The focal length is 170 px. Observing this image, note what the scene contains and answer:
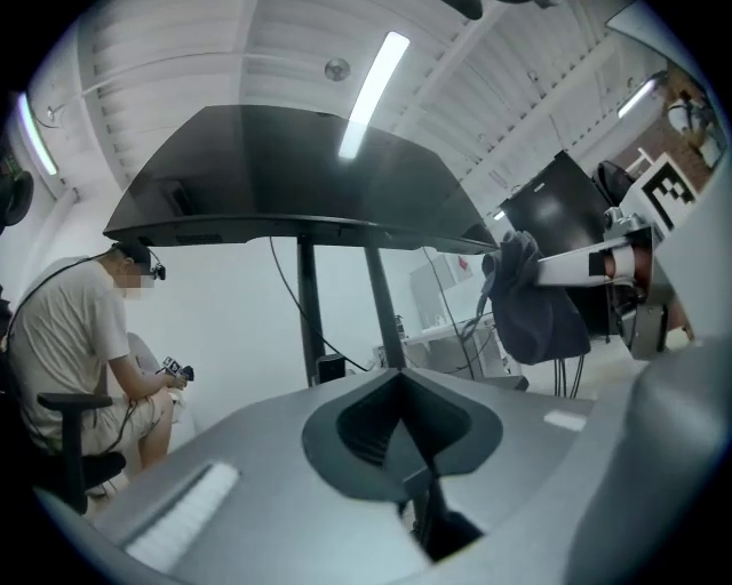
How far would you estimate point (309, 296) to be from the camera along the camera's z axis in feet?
1.113

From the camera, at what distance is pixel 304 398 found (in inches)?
2.74

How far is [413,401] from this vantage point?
8.0 centimetres

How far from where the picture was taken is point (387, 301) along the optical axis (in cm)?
40.2

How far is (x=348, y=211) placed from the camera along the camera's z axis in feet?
1.053

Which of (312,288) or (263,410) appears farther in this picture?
(312,288)

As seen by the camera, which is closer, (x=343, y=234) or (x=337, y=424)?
(x=337, y=424)

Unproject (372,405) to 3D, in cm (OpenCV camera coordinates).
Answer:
(0.2, 5.5, 7.1)

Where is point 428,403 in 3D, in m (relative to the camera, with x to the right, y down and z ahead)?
(0.029, 0.055, 0.070)

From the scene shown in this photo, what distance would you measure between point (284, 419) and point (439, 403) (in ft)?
0.211

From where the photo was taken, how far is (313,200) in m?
0.298

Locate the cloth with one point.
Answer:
(536,306)

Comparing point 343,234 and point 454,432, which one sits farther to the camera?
point 343,234

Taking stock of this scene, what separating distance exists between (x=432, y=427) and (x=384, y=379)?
3.4 cm

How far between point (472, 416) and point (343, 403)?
0.168 feet

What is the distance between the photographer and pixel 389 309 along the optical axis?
15.61 inches

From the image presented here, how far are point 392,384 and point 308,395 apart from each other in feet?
0.146

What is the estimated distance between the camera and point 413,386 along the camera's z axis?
8.1cm
